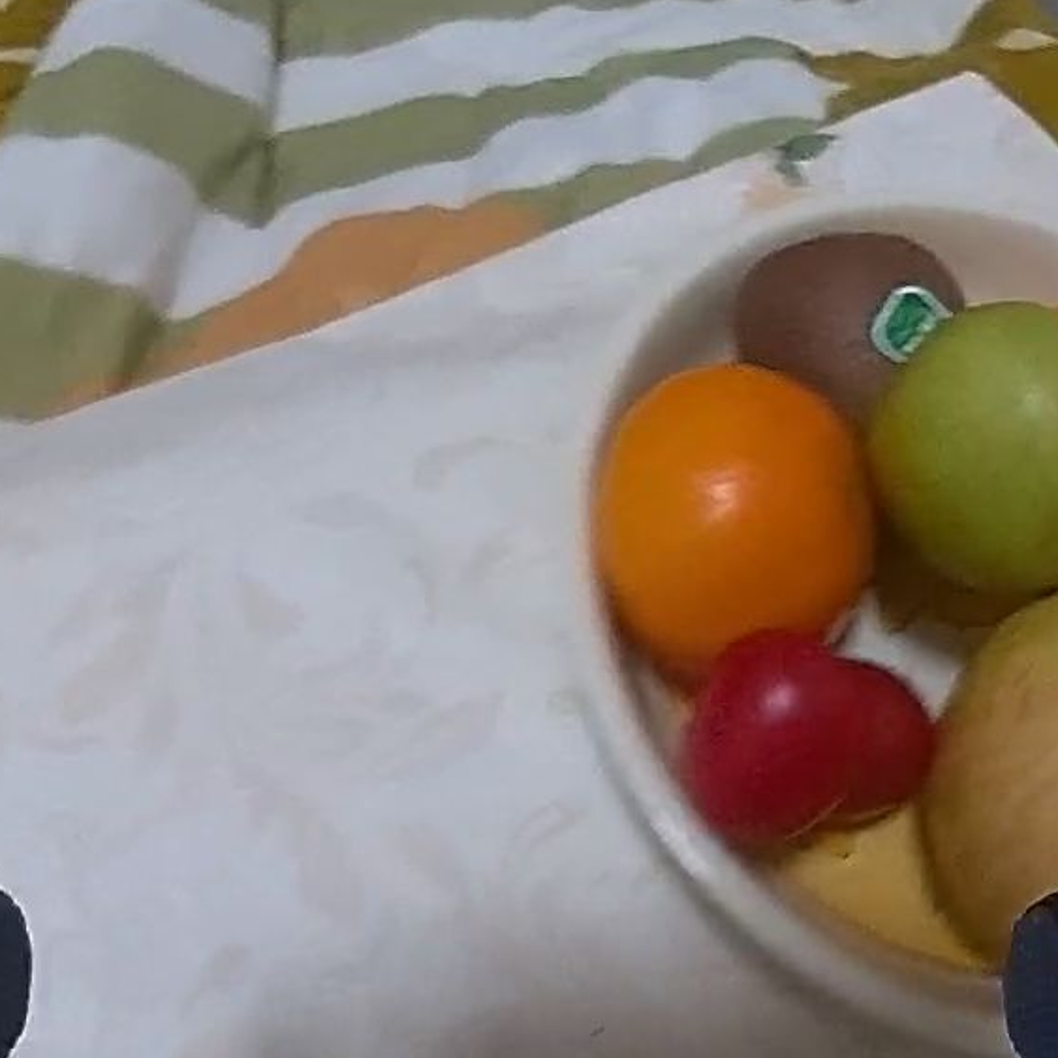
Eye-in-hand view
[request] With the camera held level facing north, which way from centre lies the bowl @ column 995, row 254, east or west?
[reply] east
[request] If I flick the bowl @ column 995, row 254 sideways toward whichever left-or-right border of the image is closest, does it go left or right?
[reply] right
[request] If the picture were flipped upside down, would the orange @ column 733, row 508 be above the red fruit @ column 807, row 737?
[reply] no
